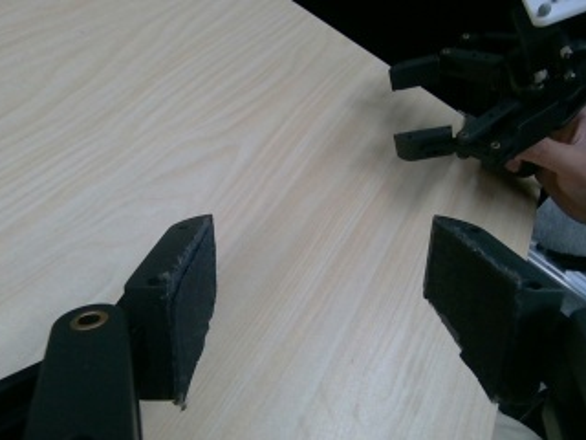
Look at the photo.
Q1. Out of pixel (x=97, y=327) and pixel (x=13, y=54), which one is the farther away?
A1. pixel (x=13, y=54)

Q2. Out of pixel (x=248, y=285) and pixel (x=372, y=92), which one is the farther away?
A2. pixel (x=372, y=92)

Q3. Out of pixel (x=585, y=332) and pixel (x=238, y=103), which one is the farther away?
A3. pixel (x=238, y=103)

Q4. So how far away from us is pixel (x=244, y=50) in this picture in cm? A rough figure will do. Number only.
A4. 35

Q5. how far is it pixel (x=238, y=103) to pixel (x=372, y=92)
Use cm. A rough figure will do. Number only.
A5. 14

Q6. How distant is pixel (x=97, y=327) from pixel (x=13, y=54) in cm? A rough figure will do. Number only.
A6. 29

